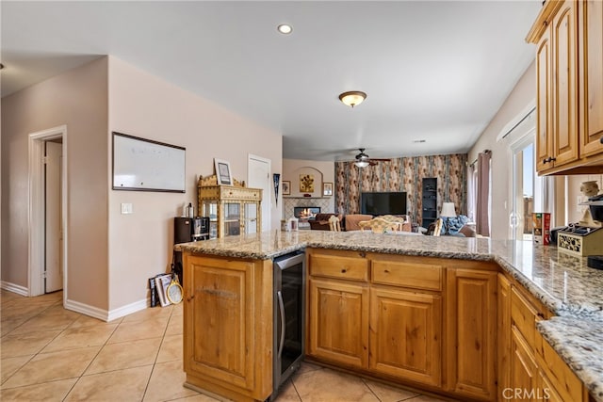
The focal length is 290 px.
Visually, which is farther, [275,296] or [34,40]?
[34,40]

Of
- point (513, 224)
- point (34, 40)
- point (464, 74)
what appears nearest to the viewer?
point (34, 40)

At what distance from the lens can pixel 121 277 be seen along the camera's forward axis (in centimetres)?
294

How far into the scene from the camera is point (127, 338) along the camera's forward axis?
2.48 meters

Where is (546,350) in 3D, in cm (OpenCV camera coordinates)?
(75, 46, 89)

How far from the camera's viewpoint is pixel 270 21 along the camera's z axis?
229cm

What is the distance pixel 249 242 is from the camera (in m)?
1.95

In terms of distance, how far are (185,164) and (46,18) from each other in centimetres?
180

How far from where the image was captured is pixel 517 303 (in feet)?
4.08

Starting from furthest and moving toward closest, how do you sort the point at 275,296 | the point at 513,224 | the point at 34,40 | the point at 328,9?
the point at 513,224
the point at 34,40
the point at 328,9
the point at 275,296

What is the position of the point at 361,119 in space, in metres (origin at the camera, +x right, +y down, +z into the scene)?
(1.03, -1.41, 5.00)

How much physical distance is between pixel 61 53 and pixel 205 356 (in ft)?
10.2

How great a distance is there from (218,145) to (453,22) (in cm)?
325

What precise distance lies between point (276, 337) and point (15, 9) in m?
3.02

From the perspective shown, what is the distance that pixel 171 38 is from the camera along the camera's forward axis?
2.54 m

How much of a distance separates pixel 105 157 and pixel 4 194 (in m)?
2.36

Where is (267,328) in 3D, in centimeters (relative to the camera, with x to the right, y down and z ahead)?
(-19, 70, 160)

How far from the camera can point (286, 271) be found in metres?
1.78

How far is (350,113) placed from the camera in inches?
185

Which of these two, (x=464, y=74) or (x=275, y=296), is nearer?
(x=275, y=296)

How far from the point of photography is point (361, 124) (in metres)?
5.37

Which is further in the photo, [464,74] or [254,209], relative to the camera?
[254,209]

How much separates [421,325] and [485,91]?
3350 millimetres
